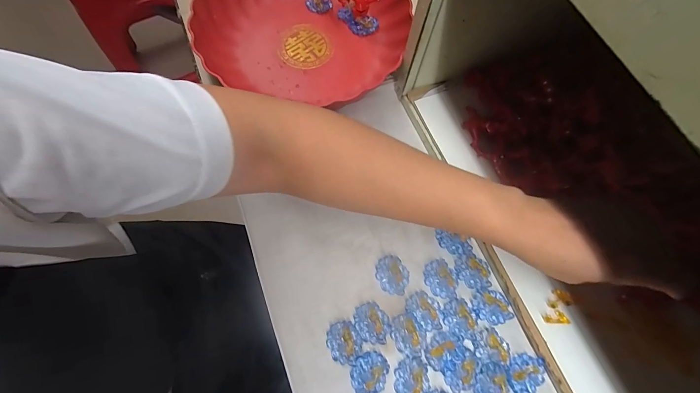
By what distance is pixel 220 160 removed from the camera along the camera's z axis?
0.677ft

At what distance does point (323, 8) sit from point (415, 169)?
0.990 ft

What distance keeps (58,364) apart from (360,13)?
0.476 m

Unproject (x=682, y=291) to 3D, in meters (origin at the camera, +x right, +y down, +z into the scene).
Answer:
(0.305, 0.087, 0.292)

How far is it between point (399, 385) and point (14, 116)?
0.313 m

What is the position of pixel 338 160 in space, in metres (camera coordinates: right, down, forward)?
(-0.009, -0.028, 0.247)

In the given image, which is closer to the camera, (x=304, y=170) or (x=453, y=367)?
(x=304, y=170)

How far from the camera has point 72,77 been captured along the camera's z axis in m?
0.161

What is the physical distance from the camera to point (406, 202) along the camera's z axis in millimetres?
252

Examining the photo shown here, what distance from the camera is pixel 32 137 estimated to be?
14.1 centimetres

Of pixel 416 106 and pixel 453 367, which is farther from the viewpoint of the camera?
pixel 416 106

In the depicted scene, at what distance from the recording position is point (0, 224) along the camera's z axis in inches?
5.78

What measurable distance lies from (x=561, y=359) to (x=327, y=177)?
26.0 cm

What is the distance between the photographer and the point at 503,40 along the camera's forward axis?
32.4cm

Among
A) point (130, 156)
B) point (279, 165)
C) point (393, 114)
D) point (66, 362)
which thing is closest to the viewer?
point (130, 156)

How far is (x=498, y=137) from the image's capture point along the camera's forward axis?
33.5 centimetres

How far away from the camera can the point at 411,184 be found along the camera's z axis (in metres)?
0.246

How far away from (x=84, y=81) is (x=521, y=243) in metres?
0.289

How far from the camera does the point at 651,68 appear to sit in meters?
0.133

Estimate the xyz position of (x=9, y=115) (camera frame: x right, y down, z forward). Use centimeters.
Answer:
(-14.5, -3.4, 13.6)

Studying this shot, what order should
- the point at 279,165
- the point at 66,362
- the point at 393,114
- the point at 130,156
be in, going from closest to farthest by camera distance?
the point at 130,156 → the point at 279,165 → the point at 66,362 → the point at 393,114

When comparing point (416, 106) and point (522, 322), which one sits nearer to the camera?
point (522, 322)

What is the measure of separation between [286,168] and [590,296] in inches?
11.92
